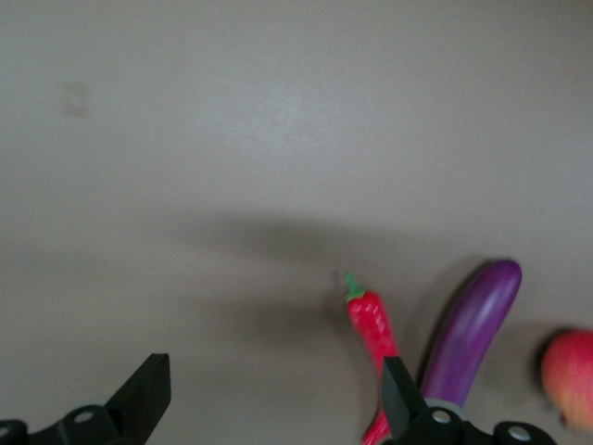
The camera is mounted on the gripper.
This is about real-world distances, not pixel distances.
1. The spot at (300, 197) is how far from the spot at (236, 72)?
Around 0.116 m
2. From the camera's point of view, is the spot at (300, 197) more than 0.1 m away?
Yes
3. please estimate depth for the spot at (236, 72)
Around 0.297 m
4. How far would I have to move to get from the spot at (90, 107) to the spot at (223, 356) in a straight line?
Around 0.249 m
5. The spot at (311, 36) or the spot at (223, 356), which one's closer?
The spot at (311, 36)
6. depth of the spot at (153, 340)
Around 0.334 m
